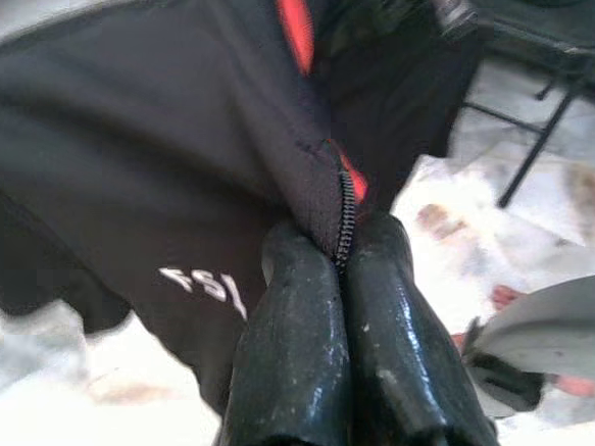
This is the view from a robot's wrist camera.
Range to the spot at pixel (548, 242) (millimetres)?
927 mm
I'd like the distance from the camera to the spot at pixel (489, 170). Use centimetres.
101.8 cm
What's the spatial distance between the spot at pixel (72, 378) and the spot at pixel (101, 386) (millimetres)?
57 mm
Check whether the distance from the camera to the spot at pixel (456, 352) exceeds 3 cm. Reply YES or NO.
YES
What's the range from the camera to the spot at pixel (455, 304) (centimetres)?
84.8 cm
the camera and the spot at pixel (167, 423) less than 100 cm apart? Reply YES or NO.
YES
